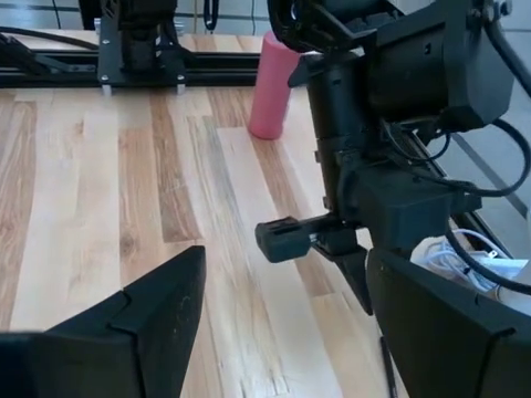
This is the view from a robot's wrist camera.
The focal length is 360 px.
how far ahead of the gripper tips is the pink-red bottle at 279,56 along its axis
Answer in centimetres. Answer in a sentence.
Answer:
Looking down the gripper's axis, the fingertips are behind the pink-red bottle at 279,56 by 35.5 centimetres.
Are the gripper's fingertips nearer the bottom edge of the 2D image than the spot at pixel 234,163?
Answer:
Yes.
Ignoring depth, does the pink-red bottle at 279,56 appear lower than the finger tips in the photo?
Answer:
No.
